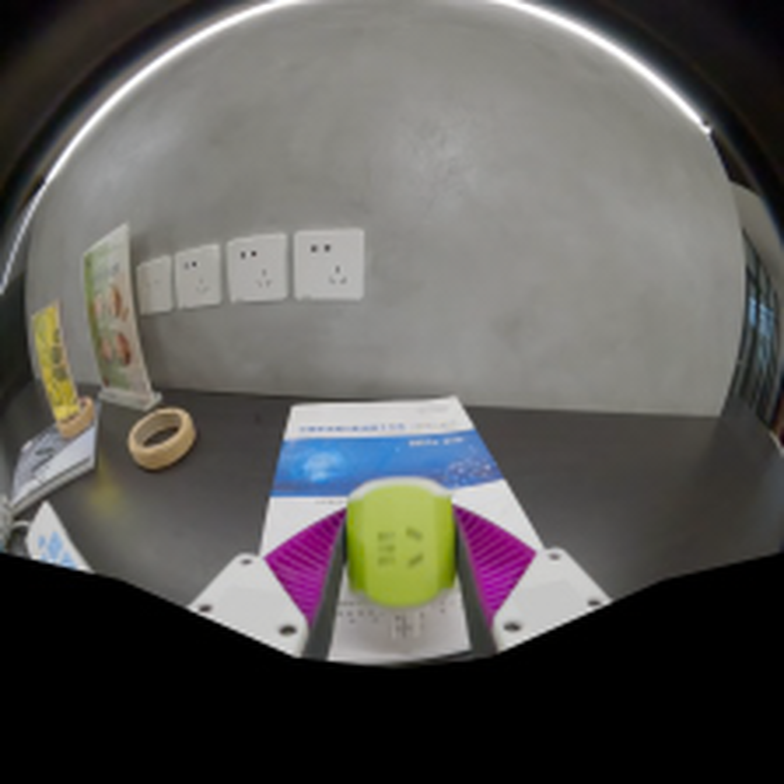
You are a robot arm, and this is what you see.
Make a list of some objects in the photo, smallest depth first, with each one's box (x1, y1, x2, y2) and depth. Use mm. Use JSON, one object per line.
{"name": "tan tape roll", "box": [130, 410, 196, 469], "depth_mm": 292}
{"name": "blue and white book", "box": [262, 396, 542, 665], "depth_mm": 305}
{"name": "white wall socket", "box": [294, 231, 364, 301], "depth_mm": 346}
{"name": "white wall socket", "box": [175, 245, 220, 308], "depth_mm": 347}
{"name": "white wall socket", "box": [228, 234, 287, 301], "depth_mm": 348}
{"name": "white wall socket", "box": [136, 256, 175, 315], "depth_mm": 354}

